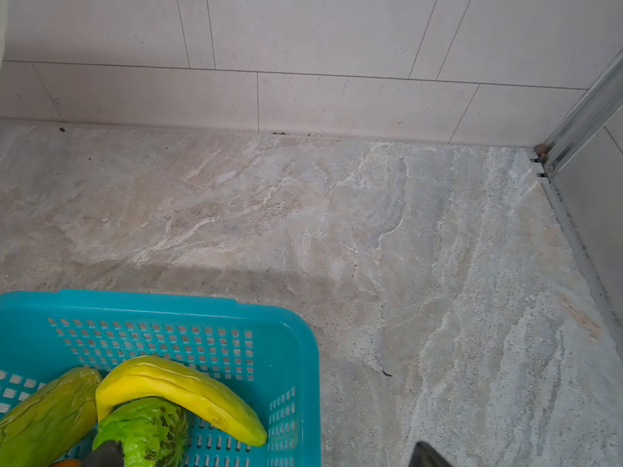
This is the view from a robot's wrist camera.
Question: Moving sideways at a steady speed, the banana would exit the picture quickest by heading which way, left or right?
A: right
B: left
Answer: B

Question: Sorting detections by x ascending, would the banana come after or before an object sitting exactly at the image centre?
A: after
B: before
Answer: B

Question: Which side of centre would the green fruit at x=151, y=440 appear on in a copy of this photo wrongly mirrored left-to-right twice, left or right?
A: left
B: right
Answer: A

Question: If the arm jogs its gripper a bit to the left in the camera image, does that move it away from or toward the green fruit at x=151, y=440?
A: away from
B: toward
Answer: B

